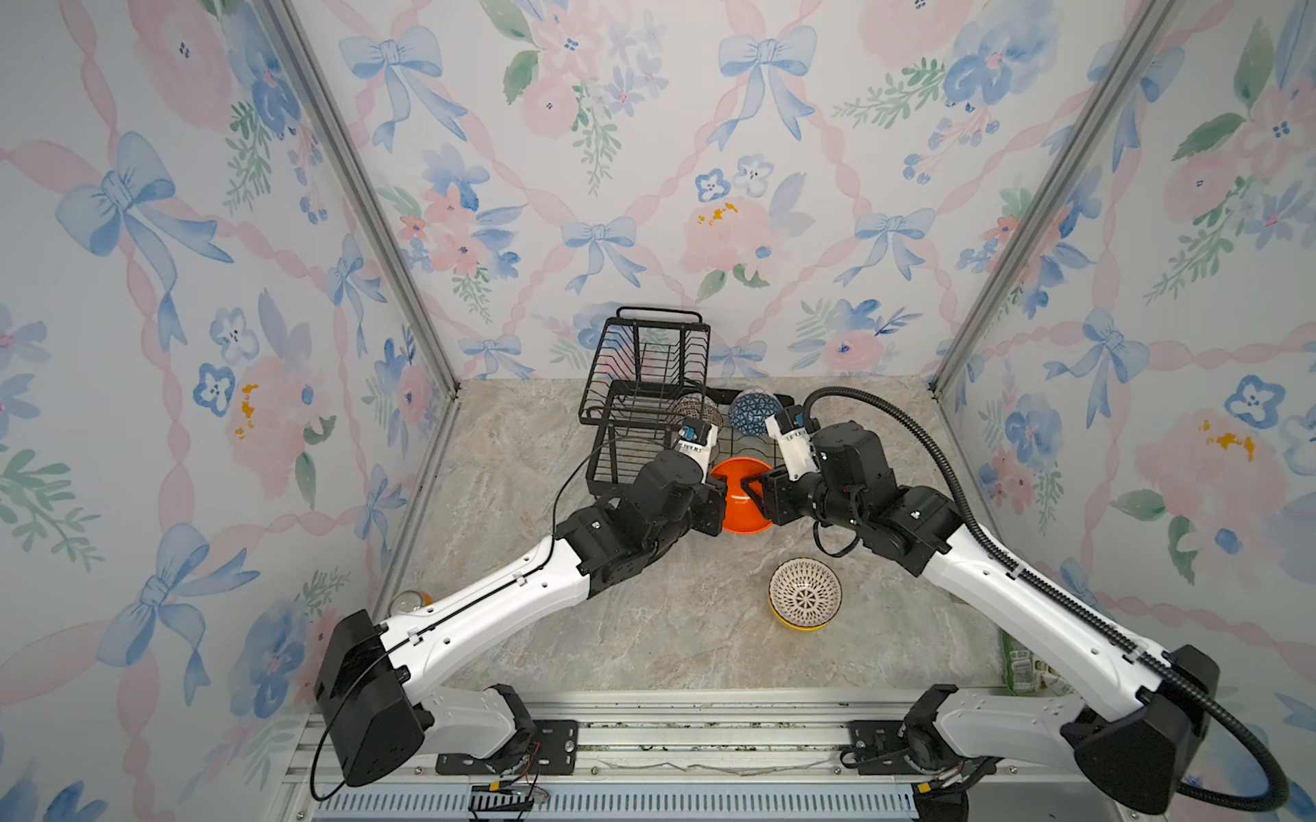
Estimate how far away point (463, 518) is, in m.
0.997
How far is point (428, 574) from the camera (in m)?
0.925
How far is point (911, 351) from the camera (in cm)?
119.5
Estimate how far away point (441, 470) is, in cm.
108.8
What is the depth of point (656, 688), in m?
0.810
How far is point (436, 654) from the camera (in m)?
0.424
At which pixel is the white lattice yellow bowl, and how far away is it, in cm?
(804, 593), 86.8 cm
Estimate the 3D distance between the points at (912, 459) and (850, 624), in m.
0.413
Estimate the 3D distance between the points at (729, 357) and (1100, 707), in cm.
91.9
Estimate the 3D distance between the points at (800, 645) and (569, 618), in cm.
39.3
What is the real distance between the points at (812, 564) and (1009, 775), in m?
0.392
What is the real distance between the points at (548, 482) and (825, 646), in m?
0.607
